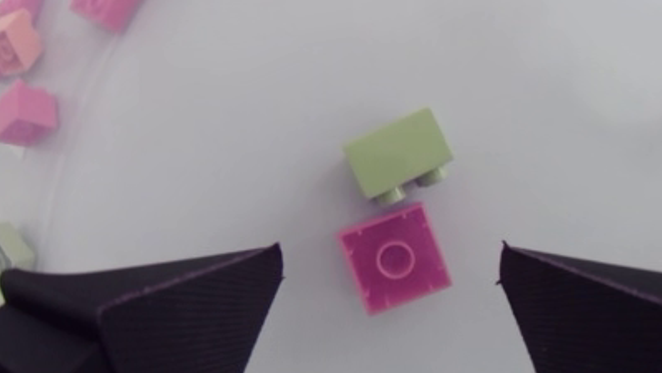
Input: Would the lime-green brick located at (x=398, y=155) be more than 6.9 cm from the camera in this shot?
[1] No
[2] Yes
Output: 2
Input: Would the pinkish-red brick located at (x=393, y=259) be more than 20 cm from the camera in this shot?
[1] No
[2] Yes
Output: 1
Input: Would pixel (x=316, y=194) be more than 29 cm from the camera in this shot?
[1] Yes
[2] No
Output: 2
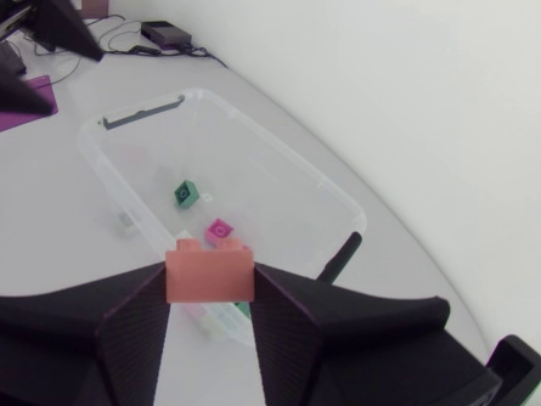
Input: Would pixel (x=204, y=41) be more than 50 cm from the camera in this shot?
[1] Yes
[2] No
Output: 1
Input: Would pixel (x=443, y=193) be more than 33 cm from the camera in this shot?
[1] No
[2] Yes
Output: 2
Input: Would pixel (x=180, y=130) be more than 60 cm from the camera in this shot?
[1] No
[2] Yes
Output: 1
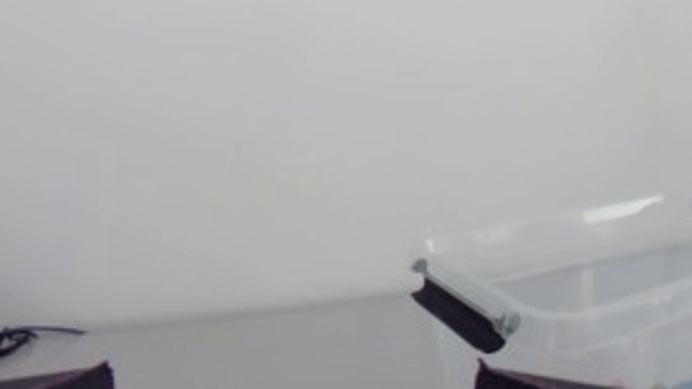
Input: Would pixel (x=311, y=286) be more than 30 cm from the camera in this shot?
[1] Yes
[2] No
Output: 1
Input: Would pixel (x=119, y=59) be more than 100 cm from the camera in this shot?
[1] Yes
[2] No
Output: 2
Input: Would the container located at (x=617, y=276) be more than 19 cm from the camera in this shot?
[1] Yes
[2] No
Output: 1
